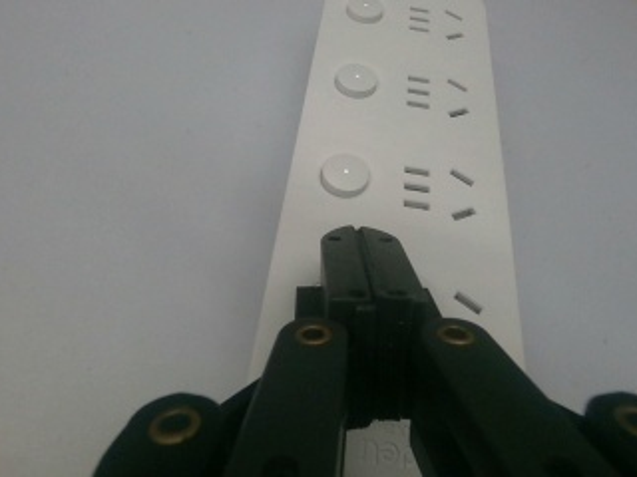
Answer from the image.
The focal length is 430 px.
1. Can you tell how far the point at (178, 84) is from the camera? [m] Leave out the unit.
0.186
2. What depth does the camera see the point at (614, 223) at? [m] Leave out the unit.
0.176
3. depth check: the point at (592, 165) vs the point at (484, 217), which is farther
point at (592, 165)
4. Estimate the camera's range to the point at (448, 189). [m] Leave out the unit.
0.136
